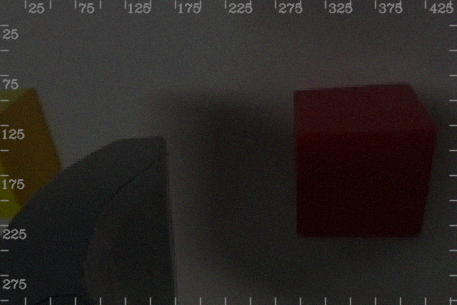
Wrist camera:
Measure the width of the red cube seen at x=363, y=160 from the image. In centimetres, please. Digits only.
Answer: 4.0
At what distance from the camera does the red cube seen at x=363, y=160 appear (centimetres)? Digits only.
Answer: 14.4
